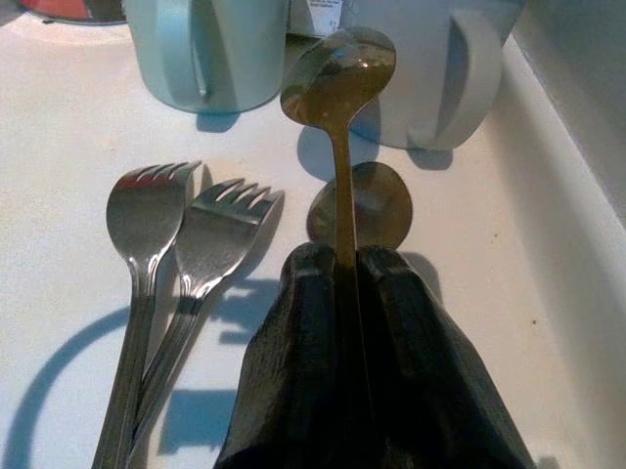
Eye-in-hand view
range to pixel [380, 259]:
87 mm
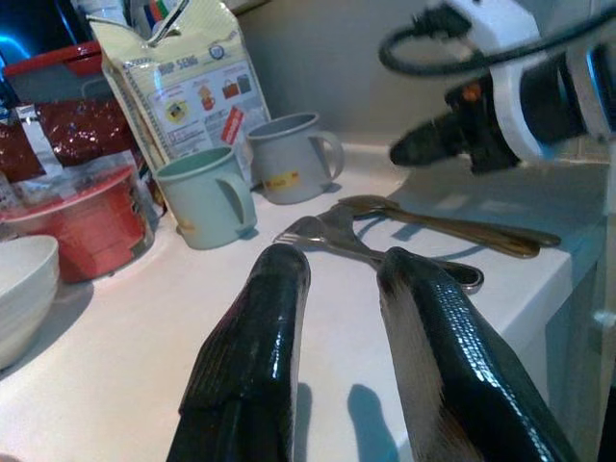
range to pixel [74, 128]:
439 mm
